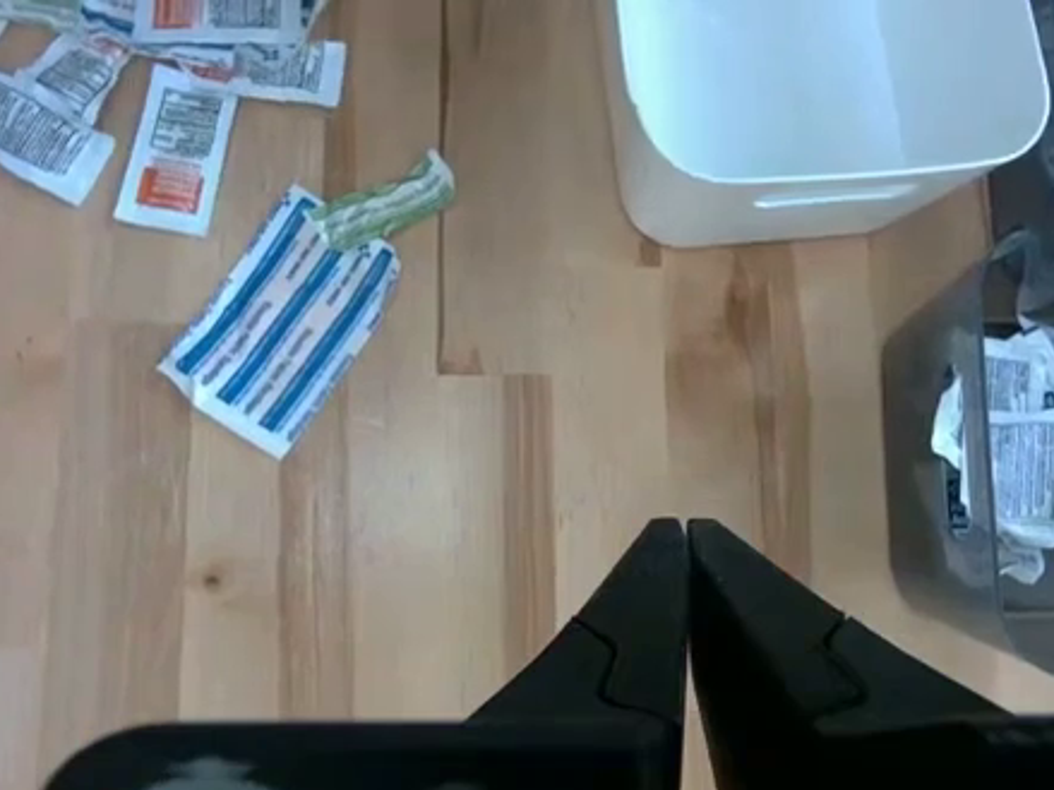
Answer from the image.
**If the green-printed packet located at <373, 214> should be pushed away from the white packet located at <169, 190>, do the fingers go on its left or right side in the camera image?
a. right b. left**
b. left

**If the photo were rotated 180 degrees, which side of the white packet located at <169, 190> would the green-printed packet located at <373, 214> be on, right or left?
a. left b. right**
a. left

